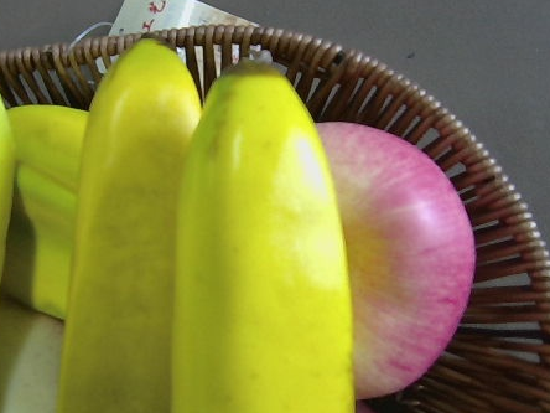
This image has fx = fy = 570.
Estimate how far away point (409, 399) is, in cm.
21.2
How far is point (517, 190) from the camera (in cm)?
21.6
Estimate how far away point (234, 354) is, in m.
0.12
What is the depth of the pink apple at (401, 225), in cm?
15.6
